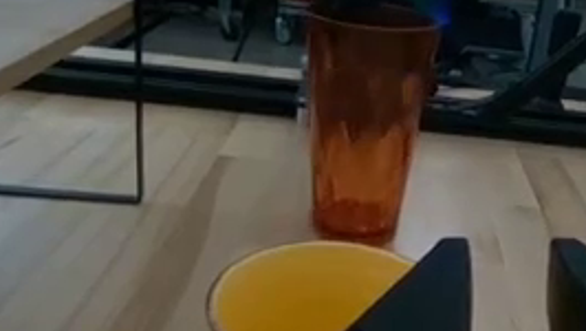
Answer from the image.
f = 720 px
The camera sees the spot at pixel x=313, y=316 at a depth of 11.7 inches.
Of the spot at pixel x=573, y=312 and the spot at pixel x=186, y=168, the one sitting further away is the spot at pixel x=186, y=168.
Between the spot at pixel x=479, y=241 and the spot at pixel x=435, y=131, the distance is 9.5 inches.
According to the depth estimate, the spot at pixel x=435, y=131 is 29.8 inches from the camera.
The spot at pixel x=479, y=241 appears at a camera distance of 21.0 inches.
